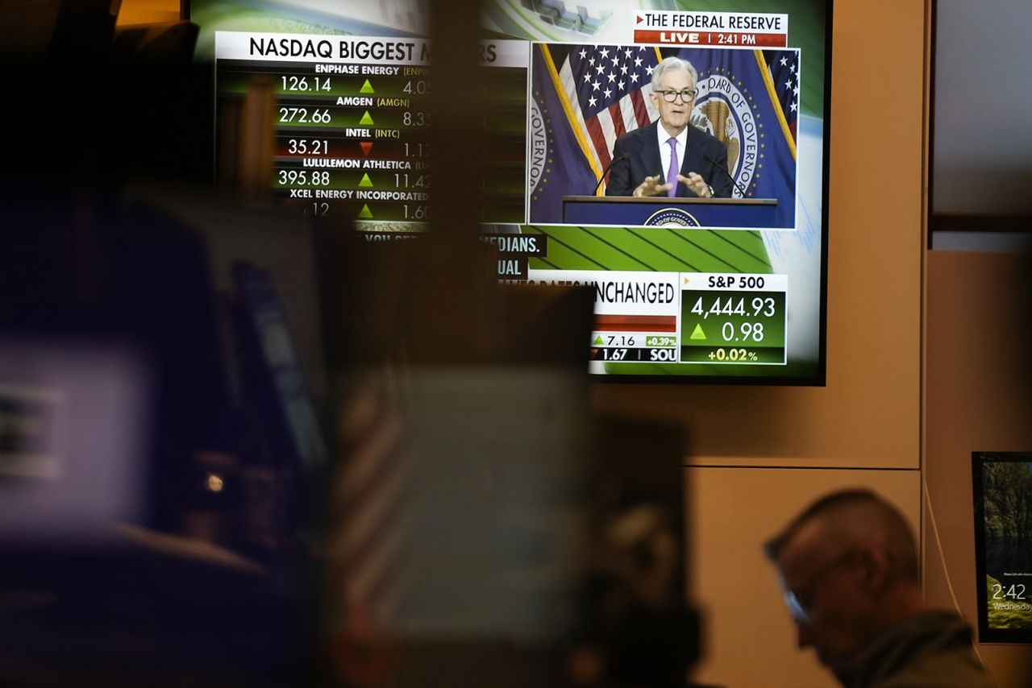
1. What is the direct line distance between point (504, 566) and the man's eyeglasses located at (806, 589)? Roughly is fine.
Approximately 80 cm.
2. Can you tell how far the man's eyeglasses located at (806, 589) is from the camera? Roughly is fine.
Approximately 257 cm.
3. Point (185, 415) and point (466, 338): distance? Roughly is fine.
Approximately 32 cm.
4. Camera-to-point (504, 566) range? Roughly is fine.
Approximately 192 cm.
